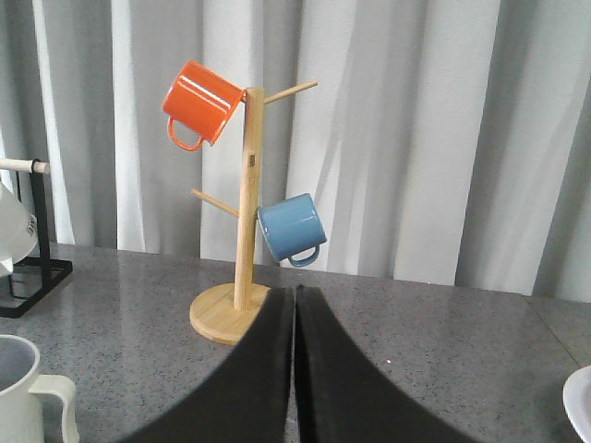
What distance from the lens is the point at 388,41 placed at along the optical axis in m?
0.612

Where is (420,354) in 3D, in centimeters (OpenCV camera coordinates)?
(15.5, 17.4, 55.1)

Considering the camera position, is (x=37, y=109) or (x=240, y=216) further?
(x=37, y=109)

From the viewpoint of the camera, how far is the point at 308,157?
2.184 feet

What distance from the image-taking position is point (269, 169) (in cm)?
71.1

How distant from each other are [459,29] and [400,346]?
41.0cm

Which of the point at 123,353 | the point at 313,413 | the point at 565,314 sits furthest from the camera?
the point at 565,314

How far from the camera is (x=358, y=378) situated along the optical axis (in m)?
0.073

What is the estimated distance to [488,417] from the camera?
1.520 ft

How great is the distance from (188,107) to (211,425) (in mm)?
449

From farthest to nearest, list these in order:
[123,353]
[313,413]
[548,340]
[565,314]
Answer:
[565,314]
[548,340]
[123,353]
[313,413]

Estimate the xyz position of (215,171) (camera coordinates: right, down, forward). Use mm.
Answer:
(-117, -60, 692)

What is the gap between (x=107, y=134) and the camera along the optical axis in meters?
0.721

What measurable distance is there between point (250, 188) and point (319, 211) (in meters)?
0.185

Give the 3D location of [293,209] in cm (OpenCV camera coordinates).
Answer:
(0.1, -0.2, 53.7)

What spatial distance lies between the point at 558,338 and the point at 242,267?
1.412 feet

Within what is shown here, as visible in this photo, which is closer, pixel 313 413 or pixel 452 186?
pixel 313 413

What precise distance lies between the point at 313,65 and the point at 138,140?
0.895 ft

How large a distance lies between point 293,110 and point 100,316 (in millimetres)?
385

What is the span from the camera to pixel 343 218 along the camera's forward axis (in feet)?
2.302

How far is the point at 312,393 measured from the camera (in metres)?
0.070

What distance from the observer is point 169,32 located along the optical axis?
2.143ft

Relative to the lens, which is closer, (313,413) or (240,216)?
(313,413)
